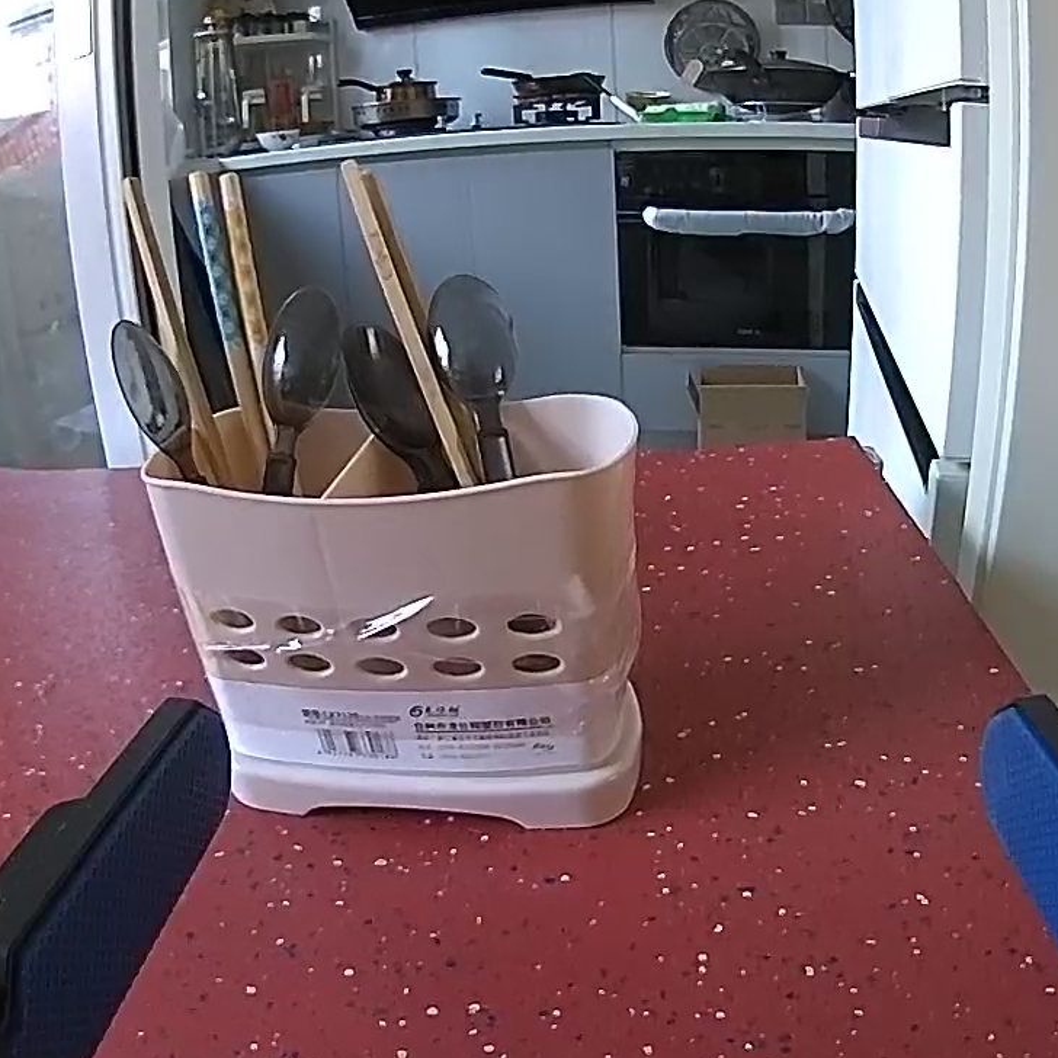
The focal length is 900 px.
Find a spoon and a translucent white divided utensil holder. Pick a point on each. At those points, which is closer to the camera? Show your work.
Spoon: at (477, 355), depth ~ 31.1 cm
Translucent white divided utensil holder: at (436, 650), depth ~ 26.5 cm
Compare the depths: 26.5 < 31.1
Closer to the camera: translucent white divided utensil holder
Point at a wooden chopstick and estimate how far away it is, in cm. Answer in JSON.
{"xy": [388, 256], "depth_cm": 31.5}
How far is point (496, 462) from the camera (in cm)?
30.2
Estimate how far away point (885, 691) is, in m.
0.350
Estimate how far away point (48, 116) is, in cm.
61.3
